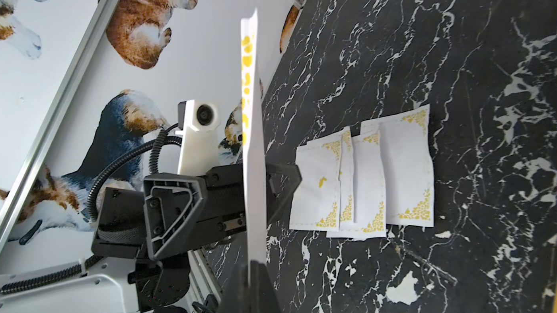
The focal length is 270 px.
Straight-line range from the fingertips to the stationery paper seen at (404, 149): 12.8 inches.
